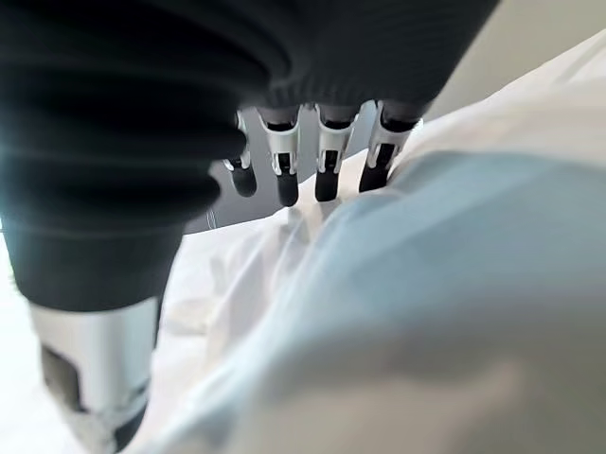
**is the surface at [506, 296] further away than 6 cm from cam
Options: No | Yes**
Yes

